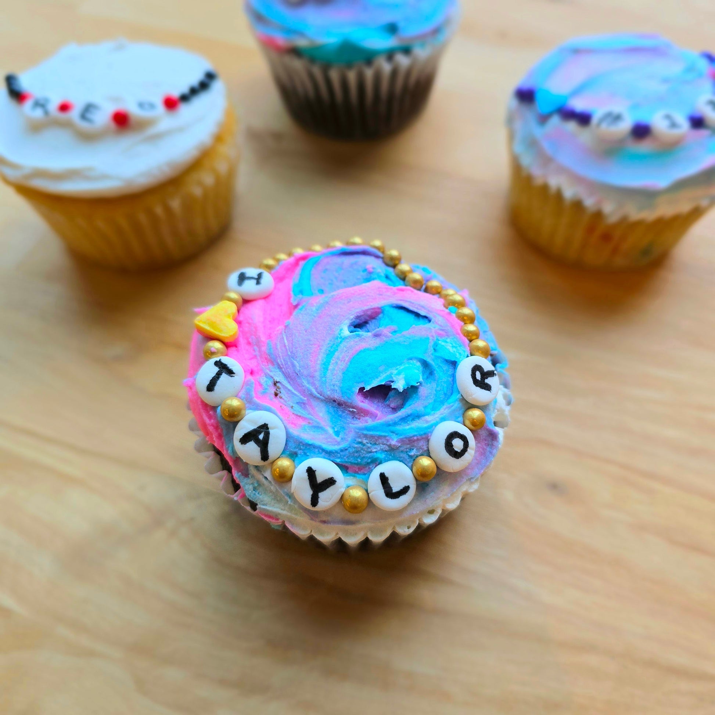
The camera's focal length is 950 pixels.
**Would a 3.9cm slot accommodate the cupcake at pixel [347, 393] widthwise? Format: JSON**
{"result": false}

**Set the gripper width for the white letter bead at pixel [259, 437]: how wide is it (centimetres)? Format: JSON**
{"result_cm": 1}

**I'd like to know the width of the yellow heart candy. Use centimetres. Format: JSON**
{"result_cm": 1}

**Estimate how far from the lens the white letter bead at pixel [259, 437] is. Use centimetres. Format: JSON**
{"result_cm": 21}

